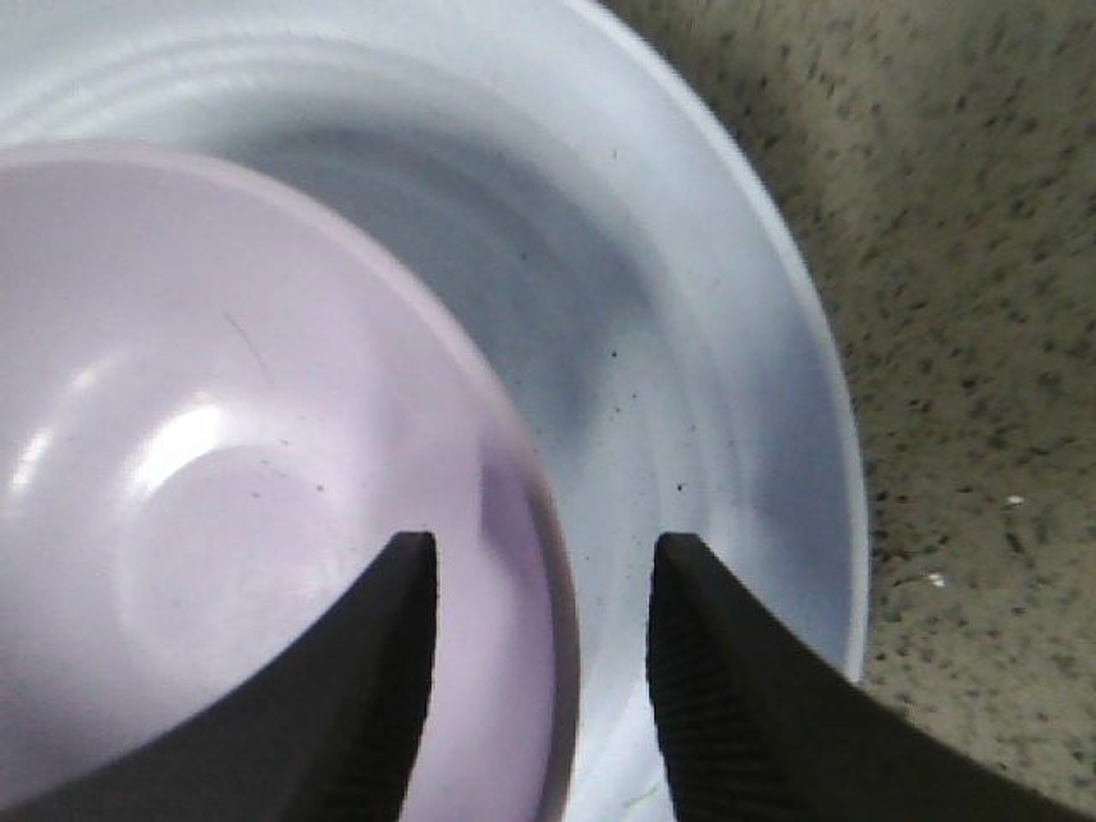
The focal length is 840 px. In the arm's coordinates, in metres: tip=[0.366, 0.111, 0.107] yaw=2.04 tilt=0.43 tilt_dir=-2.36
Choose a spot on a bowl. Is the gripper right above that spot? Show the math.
Bowl: at (242, 401)
Where the gripper would land: (548, 594)
Gap right in the image ≈ -0.062 m
Gap up in the image ≈ 0.027 m
Image right, in the arm's axes = (cos(yaw), sin(yaw)) = (cos(2.04), sin(2.04)) = (-0.452, 0.892)
Image up, in the arm's axes = (-sin(yaw), cos(yaw)) = (-0.892, -0.452)
Move = gap right · image right + gap up · image up = -0.062 · (-0.452, 0.892) + 0.027 · (-0.892, -0.452) = (0.004, -0.068) m
Goal = tip + move = (0.366, 0.111) + (0.004, -0.068) = (0.370, 0.043) m
Distance to move = √(0.004² + (-0.068)²) = 0.068 m
Lined up (within 0.02 m)? 0.068 ≥ 0.02, so no
